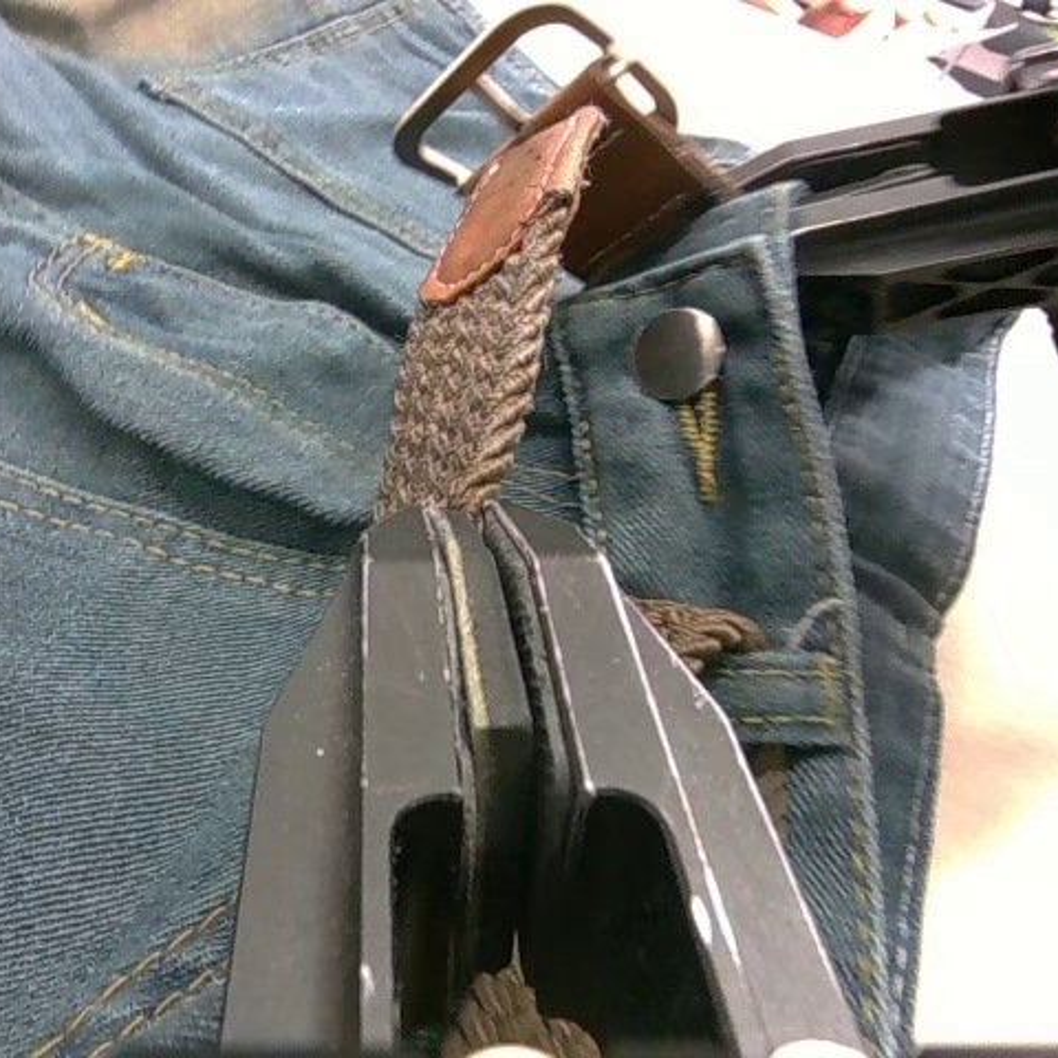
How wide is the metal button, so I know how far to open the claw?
16 mm.
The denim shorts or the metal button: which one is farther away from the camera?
The denim shorts.
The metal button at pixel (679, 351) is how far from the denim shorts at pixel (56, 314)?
135 mm.
